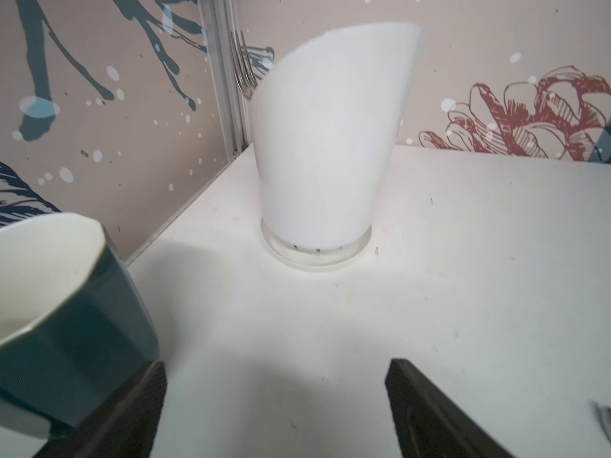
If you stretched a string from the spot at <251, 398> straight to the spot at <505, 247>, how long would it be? about 10.8 in
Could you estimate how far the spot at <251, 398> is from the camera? about 6.7 in
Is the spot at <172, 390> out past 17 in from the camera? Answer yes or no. no
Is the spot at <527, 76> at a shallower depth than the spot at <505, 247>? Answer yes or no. no
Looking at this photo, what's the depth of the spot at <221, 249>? about 10.7 in
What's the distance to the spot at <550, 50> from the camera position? about 14.2 in
